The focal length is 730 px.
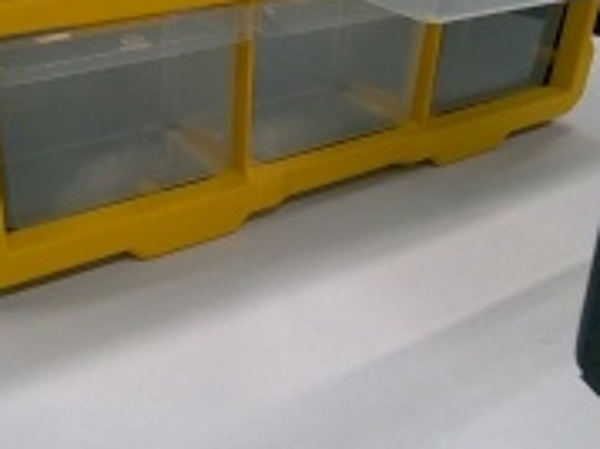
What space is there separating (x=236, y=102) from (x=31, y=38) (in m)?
0.106

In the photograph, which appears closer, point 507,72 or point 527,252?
point 527,252

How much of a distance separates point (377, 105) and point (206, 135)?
0.111 metres

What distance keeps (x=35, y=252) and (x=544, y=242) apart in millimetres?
233

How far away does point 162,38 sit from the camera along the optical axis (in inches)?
10.91

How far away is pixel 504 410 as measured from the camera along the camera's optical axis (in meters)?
0.262

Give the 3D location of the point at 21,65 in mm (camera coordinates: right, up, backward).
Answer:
(-98, 56, -242)

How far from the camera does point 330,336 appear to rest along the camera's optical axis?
0.285 meters

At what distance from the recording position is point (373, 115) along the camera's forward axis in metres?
0.397

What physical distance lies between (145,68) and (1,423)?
0.148 metres

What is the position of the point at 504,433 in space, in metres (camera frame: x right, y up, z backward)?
(0.064, -0.067, -0.252)

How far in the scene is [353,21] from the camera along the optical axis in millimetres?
343

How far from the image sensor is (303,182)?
1.204 ft

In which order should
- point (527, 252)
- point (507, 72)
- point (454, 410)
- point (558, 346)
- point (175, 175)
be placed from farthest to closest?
1. point (507, 72)
2. point (527, 252)
3. point (175, 175)
4. point (558, 346)
5. point (454, 410)

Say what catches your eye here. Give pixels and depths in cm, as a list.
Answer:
- cabinet (122, 108): 29.1 cm

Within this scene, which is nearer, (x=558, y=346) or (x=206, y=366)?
(x=206, y=366)

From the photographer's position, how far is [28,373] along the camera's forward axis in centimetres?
24.7

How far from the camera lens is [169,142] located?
1.032ft
